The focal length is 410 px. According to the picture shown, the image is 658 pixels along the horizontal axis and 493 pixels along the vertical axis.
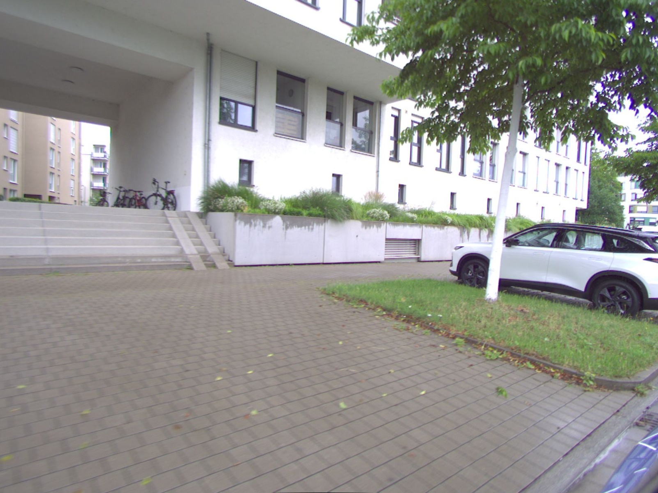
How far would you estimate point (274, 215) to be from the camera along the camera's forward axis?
10.9 metres

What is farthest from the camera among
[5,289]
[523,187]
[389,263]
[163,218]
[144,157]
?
[523,187]

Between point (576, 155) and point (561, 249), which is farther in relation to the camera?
point (576, 155)

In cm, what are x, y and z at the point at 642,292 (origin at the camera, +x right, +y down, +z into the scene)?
(556, 79, 733)

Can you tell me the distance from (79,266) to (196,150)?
18.4ft

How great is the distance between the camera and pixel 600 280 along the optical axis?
25.9ft

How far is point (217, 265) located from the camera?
9828 mm

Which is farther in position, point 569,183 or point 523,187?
point 569,183

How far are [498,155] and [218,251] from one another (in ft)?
66.3

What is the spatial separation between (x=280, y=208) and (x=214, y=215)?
1.82 metres

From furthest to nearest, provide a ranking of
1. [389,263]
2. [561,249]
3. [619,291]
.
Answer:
[389,263] → [561,249] → [619,291]

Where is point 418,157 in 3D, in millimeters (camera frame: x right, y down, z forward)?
(4420, -4211, 20101)

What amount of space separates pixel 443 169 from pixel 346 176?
22.6 feet

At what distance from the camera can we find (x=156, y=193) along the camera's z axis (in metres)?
13.6

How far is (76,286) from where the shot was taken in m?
6.69

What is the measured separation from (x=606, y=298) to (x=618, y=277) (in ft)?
1.51

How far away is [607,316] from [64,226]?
35.5ft

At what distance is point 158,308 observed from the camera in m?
5.55

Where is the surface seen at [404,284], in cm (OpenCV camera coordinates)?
(155, 74, 847)

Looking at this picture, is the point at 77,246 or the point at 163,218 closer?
the point at 77,246

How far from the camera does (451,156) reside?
2155 centimetres

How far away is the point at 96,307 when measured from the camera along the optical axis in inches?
217

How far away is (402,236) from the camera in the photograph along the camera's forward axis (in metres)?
14.5
